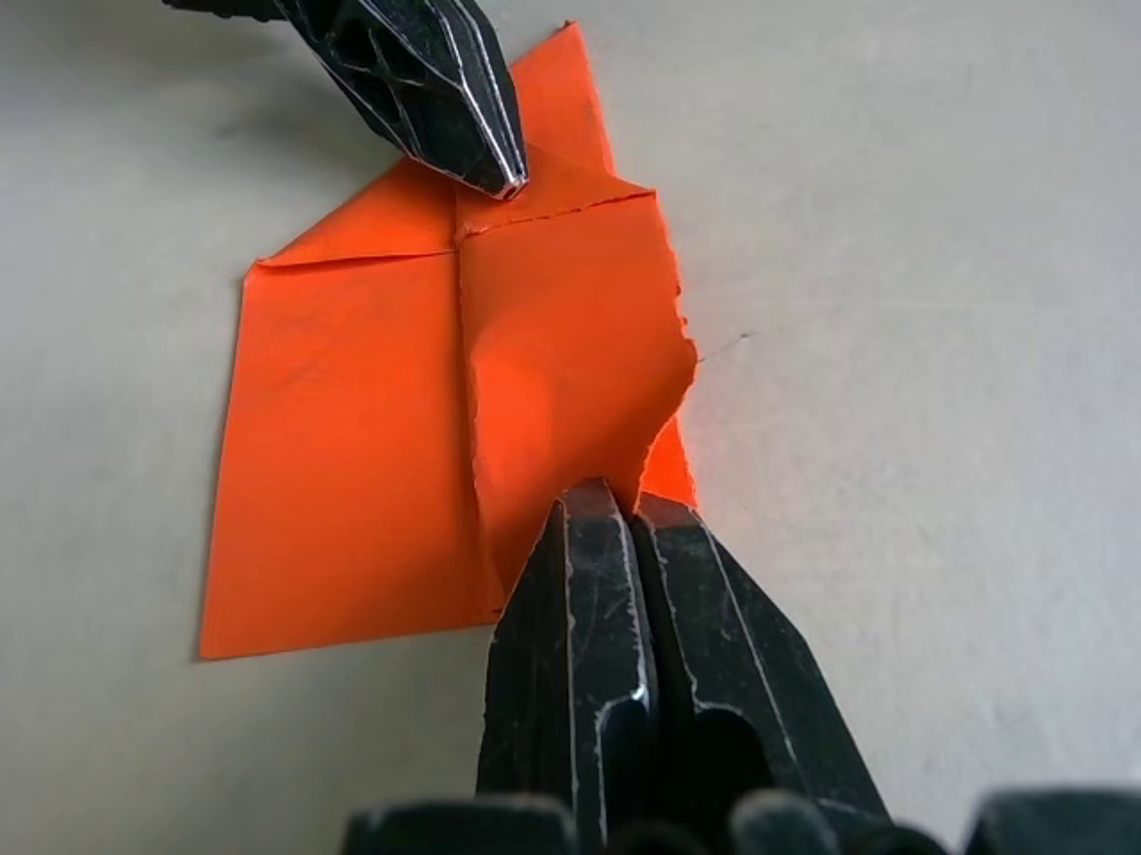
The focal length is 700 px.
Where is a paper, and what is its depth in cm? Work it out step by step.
Position in the image: (457, 355)
Opposite edges: (215, 509), (667, 243)
Span in pixels = √((667 − 215)² + (509 − 243)²) = 524 px
Real span ≈ 8.8 cm
Distance from the camera = focal length × real span ÷ span in pixels = 700 × 8.8 ÷ 524 = 11.8 cm
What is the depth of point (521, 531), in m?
0.10
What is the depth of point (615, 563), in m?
0.07
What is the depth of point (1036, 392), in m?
0.11
